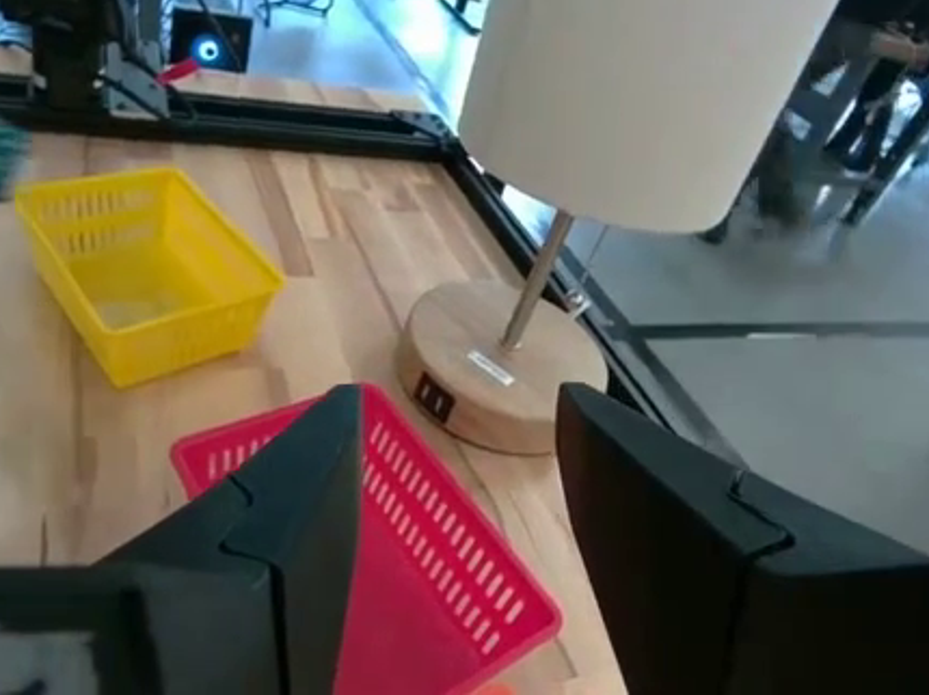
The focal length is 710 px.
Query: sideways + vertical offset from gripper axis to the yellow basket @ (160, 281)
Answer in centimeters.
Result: left: 18.3 centimeters; down: 10.1 centimeters
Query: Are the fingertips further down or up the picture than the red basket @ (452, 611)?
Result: up
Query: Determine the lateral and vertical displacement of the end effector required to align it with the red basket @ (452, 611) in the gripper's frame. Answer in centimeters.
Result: right: 1.0 centimeters; down: 19.8 centimeters
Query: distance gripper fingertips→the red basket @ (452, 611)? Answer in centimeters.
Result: about 25.7 centimeters
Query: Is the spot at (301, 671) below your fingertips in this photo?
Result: yes
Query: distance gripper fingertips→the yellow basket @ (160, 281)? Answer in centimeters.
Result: about 41.9 centimeters
